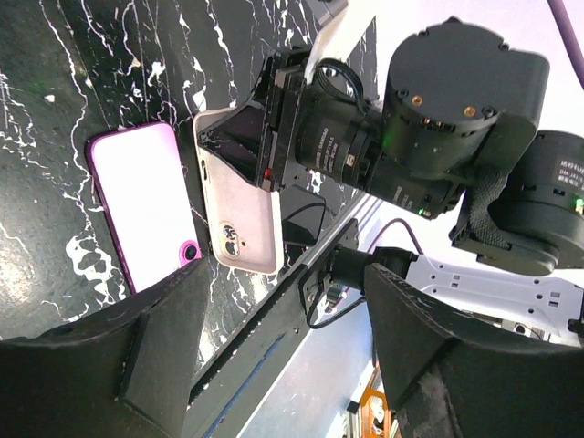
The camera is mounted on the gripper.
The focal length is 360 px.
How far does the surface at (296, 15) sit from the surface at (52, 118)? 296 millimeters
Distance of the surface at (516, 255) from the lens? 201 millimeters
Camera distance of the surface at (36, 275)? 225 millimeters
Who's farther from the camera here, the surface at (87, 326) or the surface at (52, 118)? the surface at (52, 118)
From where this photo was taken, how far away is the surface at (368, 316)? 854 millimeters
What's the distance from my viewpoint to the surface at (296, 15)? 403 millimeters
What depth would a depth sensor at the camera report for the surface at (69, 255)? 240 millimeters
